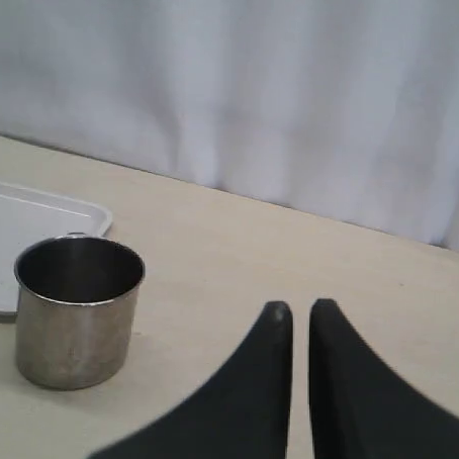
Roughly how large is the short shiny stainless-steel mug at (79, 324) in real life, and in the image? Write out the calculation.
True size ≈ 10.9 cm
Edges: (79, 234), (79, 387)
Size in pixels = 387 - 234 = 153 px
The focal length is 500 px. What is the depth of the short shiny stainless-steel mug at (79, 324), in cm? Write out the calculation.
Depth = focal length × true size / size in pixels = 500 × 10.9 / 153 = 35.6 cm
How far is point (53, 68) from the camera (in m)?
0.65
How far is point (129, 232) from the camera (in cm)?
55.2
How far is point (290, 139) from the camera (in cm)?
67.6
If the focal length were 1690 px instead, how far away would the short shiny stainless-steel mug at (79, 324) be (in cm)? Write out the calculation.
Depth = focal length × true size / size in pixels = 1690 × 10.9 / 153 = 120.4 cm
